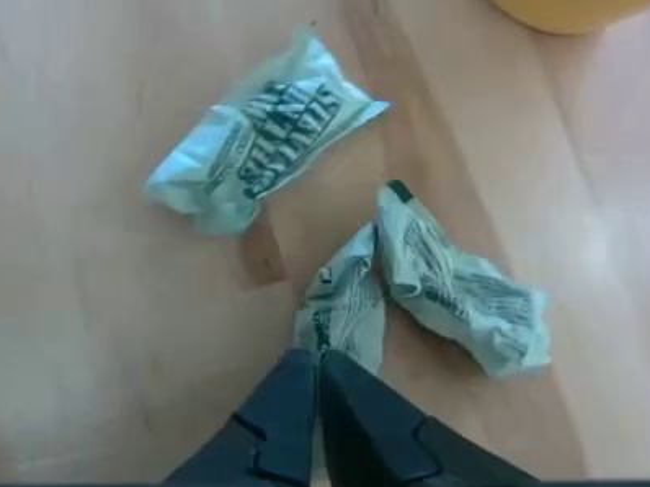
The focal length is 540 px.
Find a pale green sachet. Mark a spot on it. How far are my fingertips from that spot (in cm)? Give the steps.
Where the fingertips would meet: at (327, 379), depth ≈ 10.9 cm
Pale green sachet: at (480, 309), depth ≈ 11.8 cm
Ahead = object depth − fingertip depth = 11.8 − 10.9 = 0.9 cm
Right of the fingertips ≈ 3.5 cm
Down from the fingertips ≈ -1.4 cm
Distance = √(ahead² + right² + down²) = √(0.9² + 3.5² + (-1.4)²) = 3.9 cm
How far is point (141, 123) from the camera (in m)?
0.117
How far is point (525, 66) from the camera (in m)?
0.146
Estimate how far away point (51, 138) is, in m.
0.112
